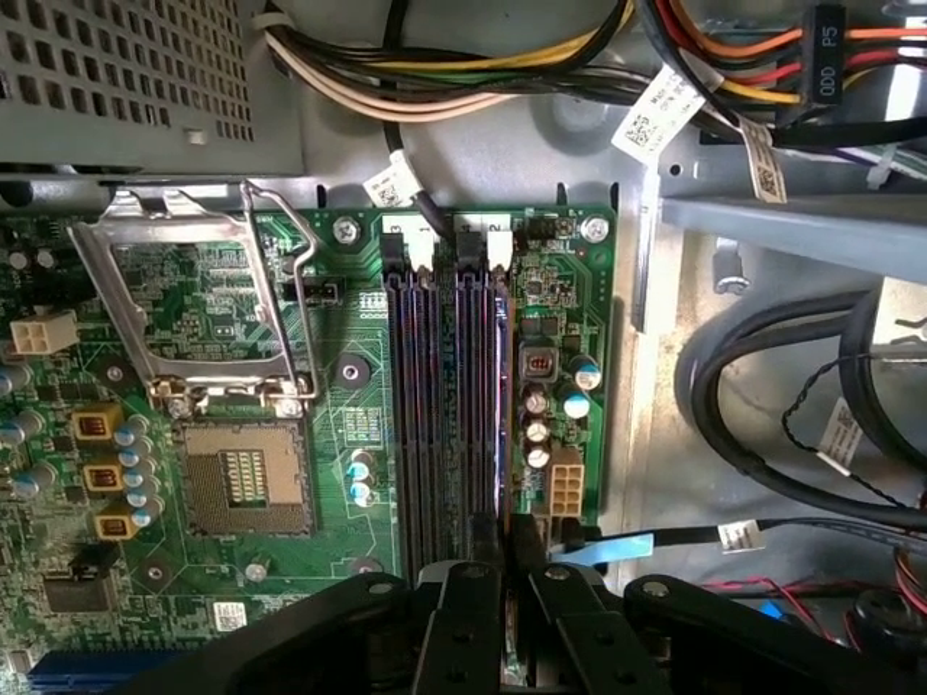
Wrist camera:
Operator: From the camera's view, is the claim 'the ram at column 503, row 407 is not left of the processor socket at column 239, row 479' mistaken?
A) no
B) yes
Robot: A
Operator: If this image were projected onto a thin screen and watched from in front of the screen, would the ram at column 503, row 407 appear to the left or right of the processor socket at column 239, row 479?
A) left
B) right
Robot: B
